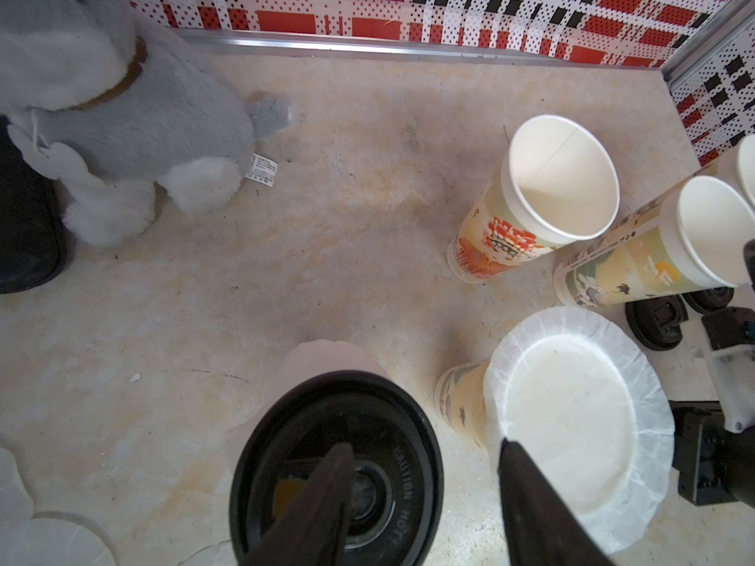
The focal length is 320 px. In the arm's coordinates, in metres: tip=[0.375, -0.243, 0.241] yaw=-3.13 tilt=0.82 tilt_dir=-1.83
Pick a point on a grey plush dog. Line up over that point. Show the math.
Grey plush dog: pixel (125, 114)
Spot straight below the gripper: (397, 439)
Error right in the picture ≈ -0.172 m
Error up in the picture ≈ 0.181 m
Picture right, in the arm's axes = (cos(yaw), sin(yaw)) = (cos(-3.13), sin(-3.13)) = (-1.000, -0.012)
Picture up, in the arm's axes = (-sin(yaw), cos(yaw)) = (0.012, -1.000)
Move = error right × picture right + error up × picture up = -0.172 × (-1.000, -0.012) + 0.181 × (0.012, -1.000) = (0.174, -0.179) m
Target = tip + move = (0.375, -0.243) + (0.174, -0.179) = (0.549, -0.422) m
Distance to move = √(0.174² + (-0.179)²) = 0.250 m
Already lined up (within 0.02 m)? 0.250 ≥ 0.02, so no
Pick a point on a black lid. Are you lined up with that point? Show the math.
Black lid: pixel (657, 315)
Spot straight below the gripper: (397, 439)
Error right in the picture ≈ 0.366 m
Error up in the picture ≈ 0.101 m
Picture right, in the arm's axes = (cos(yaw), sin(yaw)) = (cos(-3.13), sin(-3.13)) = (-1.000, -0.012)
Picture up, in the arm's axes = (-sin(yaw), cos(yaw)) = (0.012, -1.000)
Move = error right × picture right + error up × picture up = 0.366 × (-1.000, -0.012) + 0.101 × (0.012, -1.000) = (-0.365, -0.105) m
Target = tip + move = (0.375, -0.243) + (-0.365, -0.105) = (0.010, -0.348) m
Distance to move = √((-0.365)² + (-0.105)²) = 0.380 m
Lined up (within 0.02 m)? 0.380 ≥ 0.02, so no
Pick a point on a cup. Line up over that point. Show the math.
Cup: pixel (673, 250)
Spot straight below the gripper: (397, 439)
Error right in the picture ≈ 0.218 m
Error up in the picture ≈ 0.112 m
Picture right, in the arm's axes = (cos(yaw), sin(yaw)) = (cos(-3.13), sin(-3.13)) = (-1.000, -0.012)
Picture up, in the arm's axes = (-sin(yaw), cos(yaw)) = (0.012, -1.000)
Move = error right × picture right + error up × picture up = 0.218 × (-1.000, -0.012) + 0.112 × (0.012, -1.000) = (-0.217, -0.115) m
Target = tip + move = (0.375, -0.243) + (-0.217, -0.115) = (0.158, -0.358) m
Distance to move = √((-0.217)² + (-0.115)²) = 0.246 m
Already lined up (within 0.02 m)? 0.246 ≥ 0.02, so no
